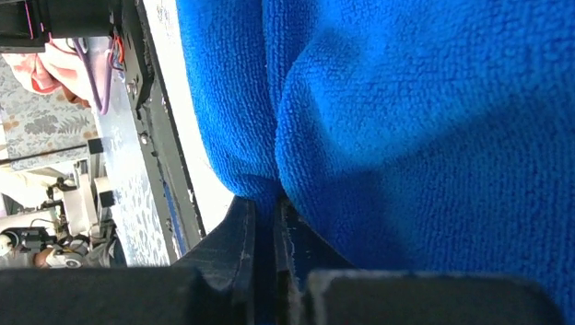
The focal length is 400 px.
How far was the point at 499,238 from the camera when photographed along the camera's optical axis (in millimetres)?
80

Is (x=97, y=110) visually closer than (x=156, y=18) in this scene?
No

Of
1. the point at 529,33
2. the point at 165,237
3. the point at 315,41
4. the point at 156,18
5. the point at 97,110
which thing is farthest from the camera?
the point at 97,110

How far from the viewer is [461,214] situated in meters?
0.086

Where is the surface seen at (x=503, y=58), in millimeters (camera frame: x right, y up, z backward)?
(37, 18, -69)

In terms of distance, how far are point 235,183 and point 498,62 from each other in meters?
0.082

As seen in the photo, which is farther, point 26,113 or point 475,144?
point 26,113

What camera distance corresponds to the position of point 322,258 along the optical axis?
84 millimetres

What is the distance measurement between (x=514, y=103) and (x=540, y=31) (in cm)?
1.2

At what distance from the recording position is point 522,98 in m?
0.069

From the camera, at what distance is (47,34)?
0.330 m

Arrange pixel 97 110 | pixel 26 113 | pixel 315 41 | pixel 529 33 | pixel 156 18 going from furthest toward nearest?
pixel 26 113
pixel 97 110
pixel 156 18
pixel 315 41
pixel 529 33

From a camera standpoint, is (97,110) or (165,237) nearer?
(165,237)

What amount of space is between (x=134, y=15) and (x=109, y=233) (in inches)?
27.65

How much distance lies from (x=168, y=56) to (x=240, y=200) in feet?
0.627

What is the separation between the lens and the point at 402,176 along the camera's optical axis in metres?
0.094

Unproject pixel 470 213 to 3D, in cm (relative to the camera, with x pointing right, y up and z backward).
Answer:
(3.7, -1.0, -8.4)

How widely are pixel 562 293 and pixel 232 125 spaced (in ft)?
0.292

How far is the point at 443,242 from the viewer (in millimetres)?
90

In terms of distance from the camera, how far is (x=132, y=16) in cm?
32.6

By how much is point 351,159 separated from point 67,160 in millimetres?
2193

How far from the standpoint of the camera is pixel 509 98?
2.77 inches

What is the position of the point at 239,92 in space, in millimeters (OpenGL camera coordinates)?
(-15, 21, -121)
